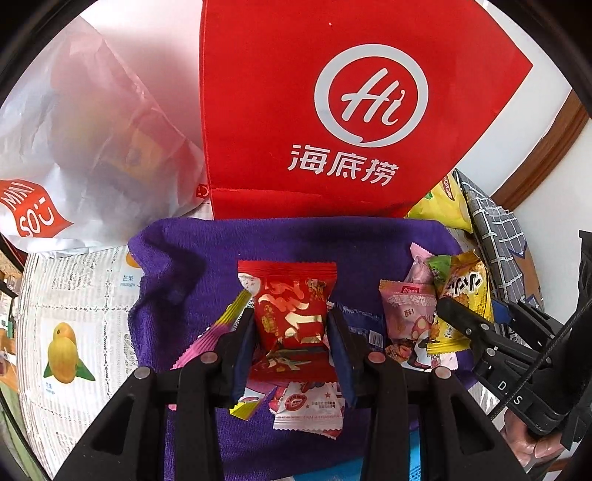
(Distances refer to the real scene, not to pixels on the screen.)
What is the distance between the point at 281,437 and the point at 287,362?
0.327 feet

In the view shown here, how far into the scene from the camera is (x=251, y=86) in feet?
0.351

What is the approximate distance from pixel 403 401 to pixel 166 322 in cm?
16.1

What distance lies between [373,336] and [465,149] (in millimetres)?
195

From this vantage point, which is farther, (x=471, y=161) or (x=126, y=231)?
(x=471, y=161)

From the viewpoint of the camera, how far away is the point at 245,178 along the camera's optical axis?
0.180m

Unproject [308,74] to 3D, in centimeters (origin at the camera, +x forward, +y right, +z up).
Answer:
(10.3, 0.9, 10.9)

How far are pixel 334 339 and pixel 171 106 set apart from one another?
267mm

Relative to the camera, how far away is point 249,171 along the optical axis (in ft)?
0.570

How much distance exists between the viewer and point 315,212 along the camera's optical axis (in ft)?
0.734

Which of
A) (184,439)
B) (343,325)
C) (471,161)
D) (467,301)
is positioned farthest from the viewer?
(471,161)

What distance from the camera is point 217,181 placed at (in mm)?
178

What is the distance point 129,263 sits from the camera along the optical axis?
0.185m

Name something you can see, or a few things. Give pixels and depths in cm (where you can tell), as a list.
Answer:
- fruit-print tablecloth (73, 315)
- purple towel (296, 240): 21.7 cm
- red snack packet (292, 310): 10.6 cm
- tall red paper bag (333, 110): 12.8 cm
- white plastic bag (73, 130)

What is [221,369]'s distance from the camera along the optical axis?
7.3 cm

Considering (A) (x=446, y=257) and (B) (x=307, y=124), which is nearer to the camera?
(B) (x=307, y=124)

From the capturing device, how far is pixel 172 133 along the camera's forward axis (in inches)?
6.47

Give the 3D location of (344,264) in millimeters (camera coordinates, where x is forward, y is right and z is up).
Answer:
(228, 53, -8)
